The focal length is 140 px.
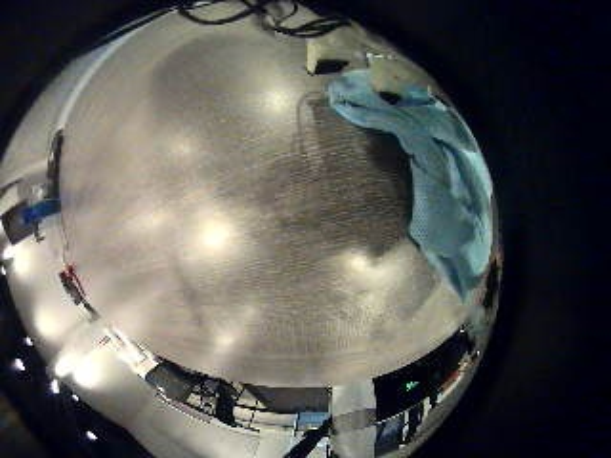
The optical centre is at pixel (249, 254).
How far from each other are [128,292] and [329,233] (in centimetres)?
27.5

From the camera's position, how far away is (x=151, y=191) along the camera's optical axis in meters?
0.100

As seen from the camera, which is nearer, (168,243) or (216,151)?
(216,151)

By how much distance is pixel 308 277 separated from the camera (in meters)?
0.090

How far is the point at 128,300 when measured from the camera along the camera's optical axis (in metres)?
0.198

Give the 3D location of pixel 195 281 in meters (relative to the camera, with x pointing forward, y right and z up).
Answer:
(0.121, -0.047, -0.024)

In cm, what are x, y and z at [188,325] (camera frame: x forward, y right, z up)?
(15.7, -7.5, -8.8)

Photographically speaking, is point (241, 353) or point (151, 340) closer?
point (241, 353)

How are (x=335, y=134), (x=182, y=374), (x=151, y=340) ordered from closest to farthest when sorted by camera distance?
(x=335, y=134) < (x=151, y=340) < (x=182, y=374)

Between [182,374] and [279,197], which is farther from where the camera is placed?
[182,374]

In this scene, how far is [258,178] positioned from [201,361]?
0.269 metres

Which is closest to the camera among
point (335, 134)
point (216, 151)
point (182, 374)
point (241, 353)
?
point (335, 134)

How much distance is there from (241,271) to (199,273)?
0.127ft

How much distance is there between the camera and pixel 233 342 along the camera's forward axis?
14.3 centimetres

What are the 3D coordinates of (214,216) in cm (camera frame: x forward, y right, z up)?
(9.3, -2.3, 2.5)

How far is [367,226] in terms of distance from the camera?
6.7cm

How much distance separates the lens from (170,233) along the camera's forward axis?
0.359 feet

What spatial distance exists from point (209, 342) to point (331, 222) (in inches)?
7.22

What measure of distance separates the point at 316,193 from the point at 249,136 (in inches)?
1.99

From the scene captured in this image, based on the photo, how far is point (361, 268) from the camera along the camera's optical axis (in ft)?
0.252

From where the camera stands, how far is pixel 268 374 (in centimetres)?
15.7

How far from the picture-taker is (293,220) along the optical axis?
3.14 inches

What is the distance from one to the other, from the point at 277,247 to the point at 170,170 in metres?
0.095
